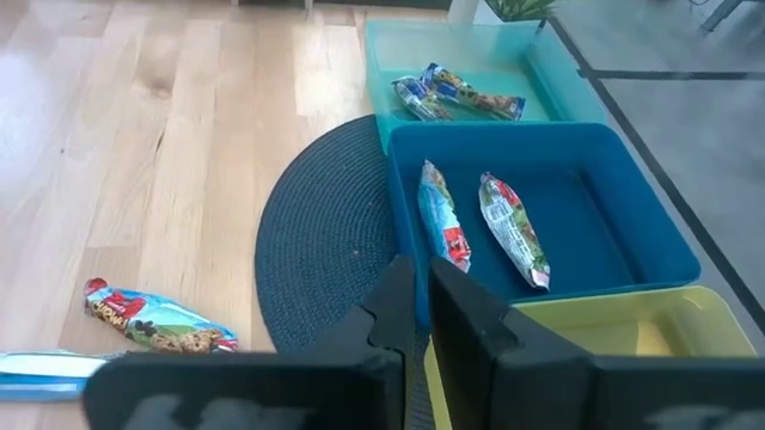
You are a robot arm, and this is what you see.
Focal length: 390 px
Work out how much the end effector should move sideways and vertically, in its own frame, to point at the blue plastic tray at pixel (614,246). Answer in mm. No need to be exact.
right by 249 mm, down by 130 mm
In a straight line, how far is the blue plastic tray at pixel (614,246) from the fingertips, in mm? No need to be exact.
405 mm
